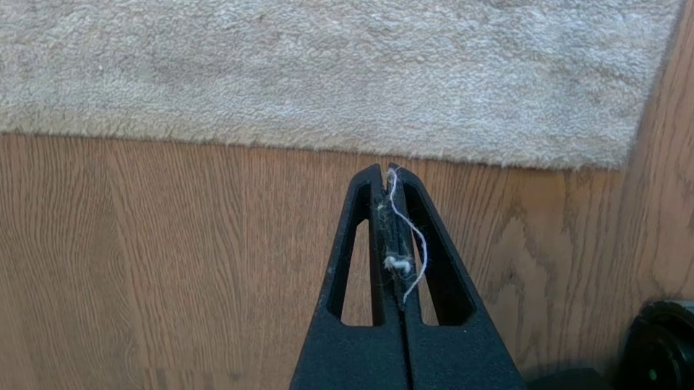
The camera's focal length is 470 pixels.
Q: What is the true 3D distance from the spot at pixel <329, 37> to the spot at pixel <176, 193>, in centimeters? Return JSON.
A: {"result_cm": 21}
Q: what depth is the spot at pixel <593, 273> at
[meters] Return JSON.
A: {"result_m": 0.49}
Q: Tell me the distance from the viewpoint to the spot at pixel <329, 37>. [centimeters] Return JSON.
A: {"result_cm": 39}
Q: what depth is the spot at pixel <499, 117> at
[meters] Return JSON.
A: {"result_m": 0.41}
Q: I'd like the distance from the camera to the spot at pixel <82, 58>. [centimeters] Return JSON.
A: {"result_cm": 40}
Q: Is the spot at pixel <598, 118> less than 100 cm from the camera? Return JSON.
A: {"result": true}
